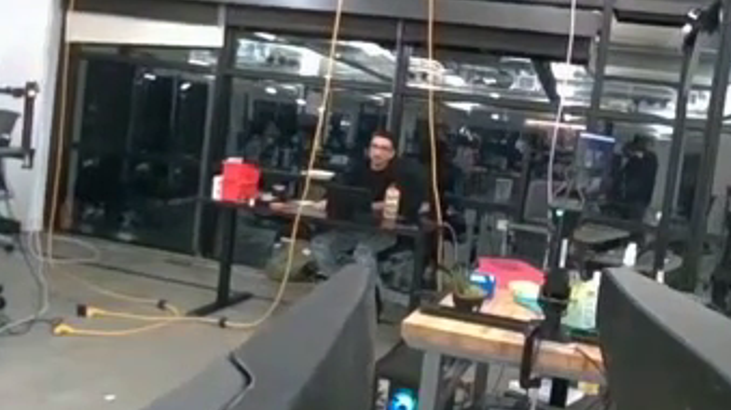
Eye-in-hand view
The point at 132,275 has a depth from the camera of 5.52 metres.
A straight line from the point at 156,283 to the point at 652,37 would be 3.98 metres long.
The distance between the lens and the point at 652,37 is 4.53 metres.
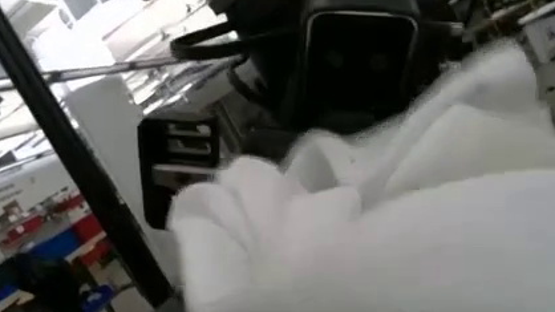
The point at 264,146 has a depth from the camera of 0.17 metres.
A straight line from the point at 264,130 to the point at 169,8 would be 4.21 metres long.
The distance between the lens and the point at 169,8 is 4.04 metres.
